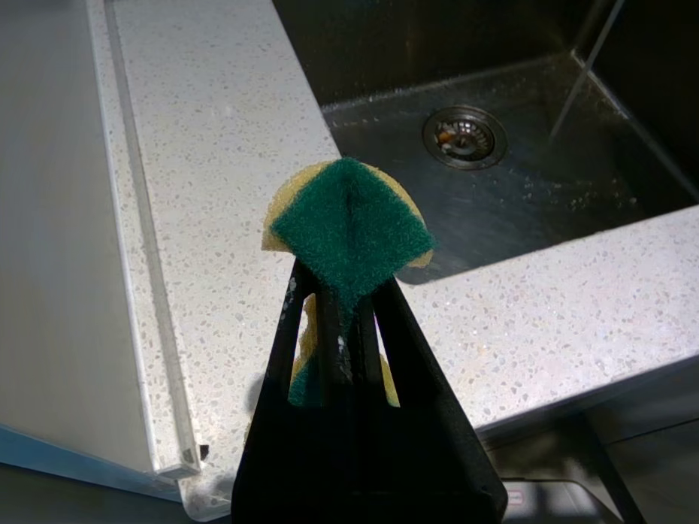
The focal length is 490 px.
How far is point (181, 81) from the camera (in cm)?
44.1
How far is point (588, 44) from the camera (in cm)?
74.1
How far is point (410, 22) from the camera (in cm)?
64.4
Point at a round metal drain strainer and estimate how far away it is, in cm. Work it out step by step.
Location: (464, 137)
Endpoints: (423, 137), (505, 137)
Span in the image = 505 - 423 = 82 px
Real span ~ 11.9 cm
Depth = focal length * real span / span in the image = 490 * 11.9 / 82 = 71.1 cm
